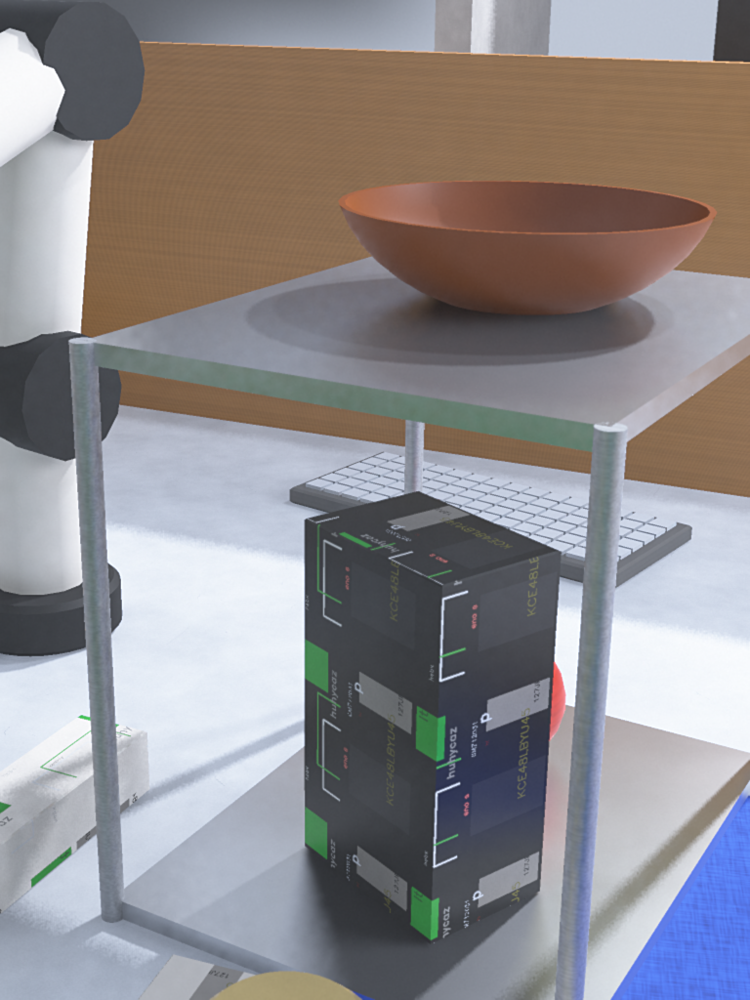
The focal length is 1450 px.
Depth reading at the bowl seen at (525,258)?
585 mm

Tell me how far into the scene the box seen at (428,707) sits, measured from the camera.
600 mm

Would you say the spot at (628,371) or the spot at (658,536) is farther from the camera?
the spot at (658,536)

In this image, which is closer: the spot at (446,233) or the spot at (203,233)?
the spot at (446,233)

